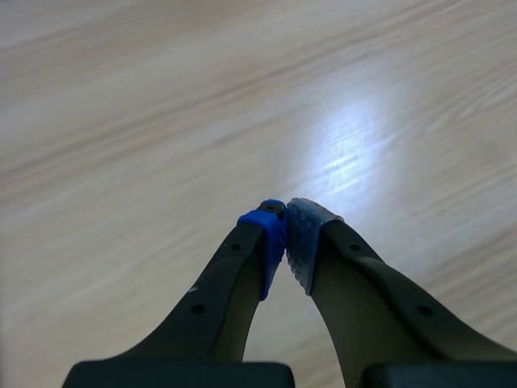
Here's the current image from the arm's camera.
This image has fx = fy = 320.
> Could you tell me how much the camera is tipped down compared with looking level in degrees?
62
